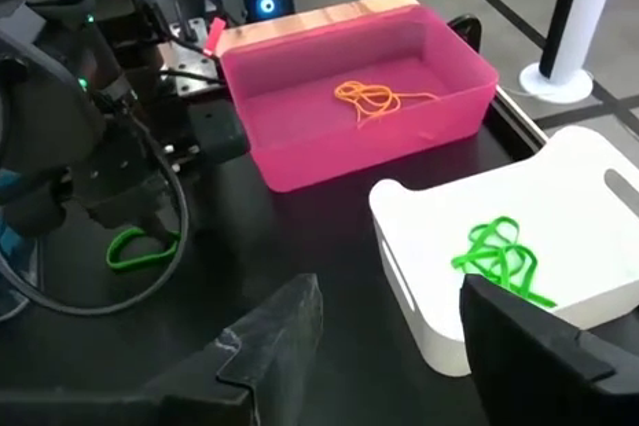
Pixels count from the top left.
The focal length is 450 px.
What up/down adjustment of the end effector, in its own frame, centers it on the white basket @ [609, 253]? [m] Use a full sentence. The up/down move of the end effector in its own frame that lines it up with the white basket @ [609, 253] is 0.093 m down.
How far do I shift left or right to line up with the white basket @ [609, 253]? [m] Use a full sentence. Compared with the fingertips, the white basket @ [609, 253] sits off to the side by 0.191 m right.
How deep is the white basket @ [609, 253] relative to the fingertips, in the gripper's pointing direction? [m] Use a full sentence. In the pointing direction, the distance still to close between the jaws and the white basket @ [609, 253] is 0.226 m.
